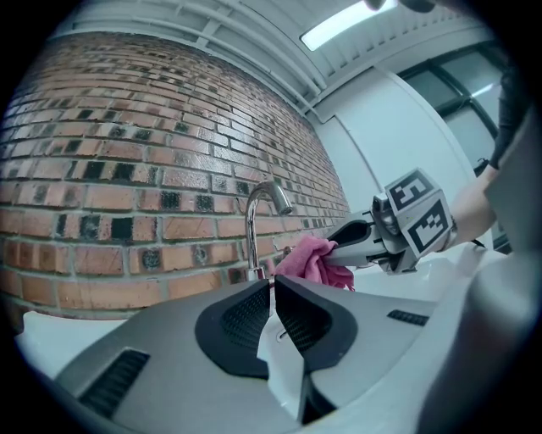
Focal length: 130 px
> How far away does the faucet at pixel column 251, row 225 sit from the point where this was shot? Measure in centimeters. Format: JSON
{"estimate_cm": 26.8}
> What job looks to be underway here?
Looks like a wiping or cleaning job around a sink, with a gripper holding a cloth.
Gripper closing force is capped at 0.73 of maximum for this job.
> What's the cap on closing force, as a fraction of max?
0.73 of maximum
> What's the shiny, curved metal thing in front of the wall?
It's a gooseneck faucet.
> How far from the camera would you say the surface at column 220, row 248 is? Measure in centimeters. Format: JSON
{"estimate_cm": 28.6}
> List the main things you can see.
brick wall, faucet, pink cloth, grippers, fiducial markers, ceiling light
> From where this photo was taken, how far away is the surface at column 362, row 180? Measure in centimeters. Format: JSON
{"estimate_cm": 122.0}
